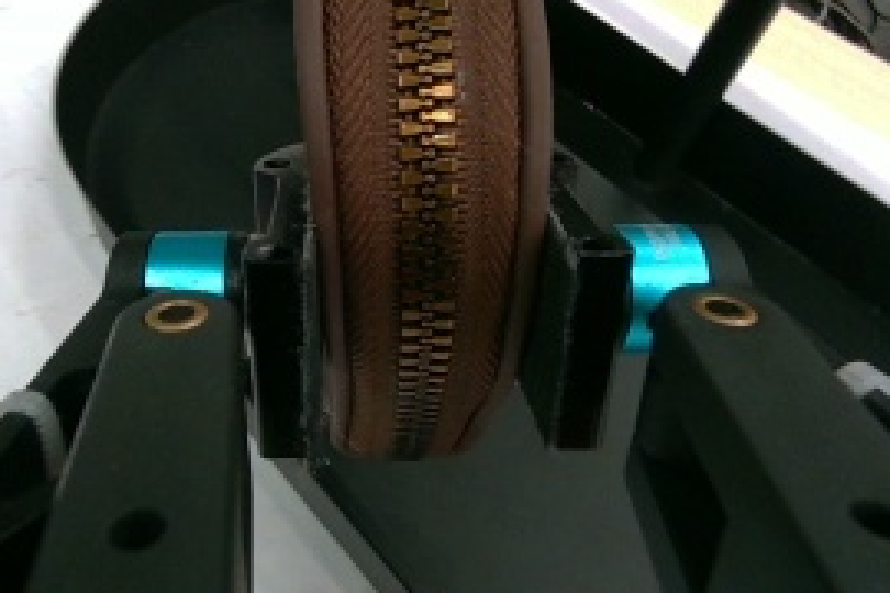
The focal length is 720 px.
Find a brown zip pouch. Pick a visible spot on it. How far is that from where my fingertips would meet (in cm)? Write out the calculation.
Where the fingertips would meet: pixel (407, 298), depth: about 11.2 cm
Brown zip pouch: pixel (423, 64), depth: about 8.7 cm
Forward = object depth - fingertip depth = 8.7 - 11.2 = -2.5 cm
Right of the fingertips: about 0.0 cm
Down from the fingertips: about -3.0 cm
Straight-line distance = sqrt(forward^2 + right^2 + down^2) = sqrt((-2.5)^2 + 0.0^2 + (-3.0)^2) = 3.9 cm
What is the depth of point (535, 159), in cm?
9.1
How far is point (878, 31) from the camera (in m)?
1.268
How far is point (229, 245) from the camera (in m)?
0.092
